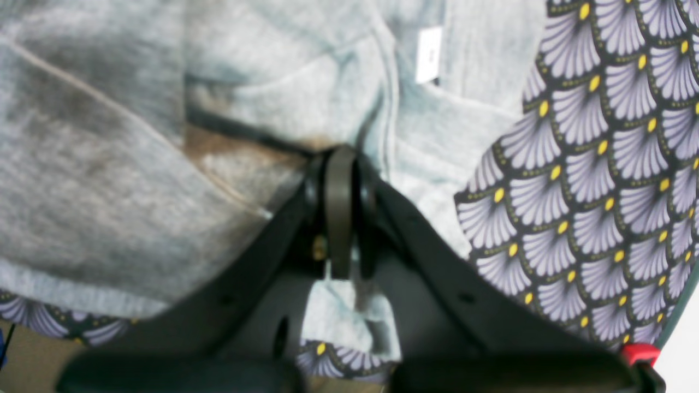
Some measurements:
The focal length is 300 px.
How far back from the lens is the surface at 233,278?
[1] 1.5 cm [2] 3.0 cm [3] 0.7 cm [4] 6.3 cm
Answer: 4
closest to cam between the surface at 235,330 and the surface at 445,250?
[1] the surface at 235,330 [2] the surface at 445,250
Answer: 1
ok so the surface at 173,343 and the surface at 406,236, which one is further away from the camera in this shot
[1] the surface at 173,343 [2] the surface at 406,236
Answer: 2
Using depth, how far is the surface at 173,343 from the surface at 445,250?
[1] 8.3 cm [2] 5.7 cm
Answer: 2
